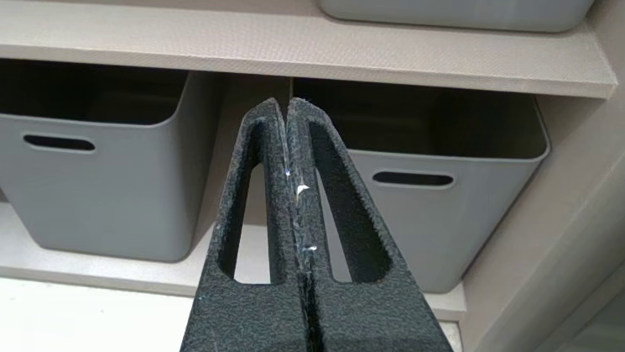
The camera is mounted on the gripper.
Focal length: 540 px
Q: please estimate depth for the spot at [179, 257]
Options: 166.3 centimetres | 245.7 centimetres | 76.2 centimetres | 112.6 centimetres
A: 76.2 centimetres
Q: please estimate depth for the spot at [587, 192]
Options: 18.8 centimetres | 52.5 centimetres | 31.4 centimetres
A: 52.5 centimetres
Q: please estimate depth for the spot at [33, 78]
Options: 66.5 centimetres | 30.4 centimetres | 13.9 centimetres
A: 66.5 centimetres
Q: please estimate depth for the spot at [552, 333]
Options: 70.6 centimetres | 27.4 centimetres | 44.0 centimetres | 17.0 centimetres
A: 70.6 centimetres
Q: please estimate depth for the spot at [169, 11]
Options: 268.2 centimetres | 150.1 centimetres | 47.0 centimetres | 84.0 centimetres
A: 47.0 centimetres
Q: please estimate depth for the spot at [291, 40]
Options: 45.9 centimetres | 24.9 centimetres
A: 45.9 centimetres
